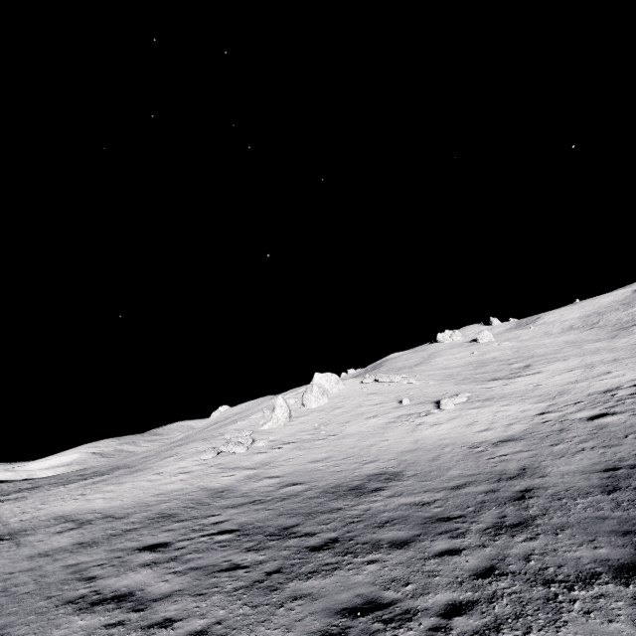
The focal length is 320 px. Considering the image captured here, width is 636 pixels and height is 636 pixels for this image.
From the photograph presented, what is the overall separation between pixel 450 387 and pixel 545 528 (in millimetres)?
23133

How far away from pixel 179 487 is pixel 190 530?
6760 millimetres

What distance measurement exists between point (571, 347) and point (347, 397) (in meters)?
32.6

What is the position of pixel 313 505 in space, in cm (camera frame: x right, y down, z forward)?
(-17, 698, 1184)

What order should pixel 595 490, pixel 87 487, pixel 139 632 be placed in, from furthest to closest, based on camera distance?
pixel 87 487, pixel 595 490, pixel 139 632

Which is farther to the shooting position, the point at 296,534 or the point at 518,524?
the point at 296,534

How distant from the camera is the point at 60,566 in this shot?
385 inches

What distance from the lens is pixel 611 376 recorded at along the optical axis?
22.8 m

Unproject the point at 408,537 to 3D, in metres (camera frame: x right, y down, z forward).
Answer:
(2.27, 5.48, 7.95)

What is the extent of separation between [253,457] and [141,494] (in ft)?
21.1

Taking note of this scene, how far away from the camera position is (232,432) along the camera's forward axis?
25.9 m

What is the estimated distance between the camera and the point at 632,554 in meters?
5.59

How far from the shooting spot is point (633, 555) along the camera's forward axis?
219 inches

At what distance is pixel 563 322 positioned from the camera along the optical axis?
65500 mm

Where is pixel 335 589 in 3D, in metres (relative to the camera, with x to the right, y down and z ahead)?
(0.34, 5.31, 6.21)

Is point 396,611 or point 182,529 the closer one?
point 396,611

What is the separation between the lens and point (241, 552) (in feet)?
28.8

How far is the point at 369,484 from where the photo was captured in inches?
520

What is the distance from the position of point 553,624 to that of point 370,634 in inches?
101

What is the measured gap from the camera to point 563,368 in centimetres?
3031

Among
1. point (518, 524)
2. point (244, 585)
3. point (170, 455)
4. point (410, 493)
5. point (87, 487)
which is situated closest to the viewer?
point (244, 585)

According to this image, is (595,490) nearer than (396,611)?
No

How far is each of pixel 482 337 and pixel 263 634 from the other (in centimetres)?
7102
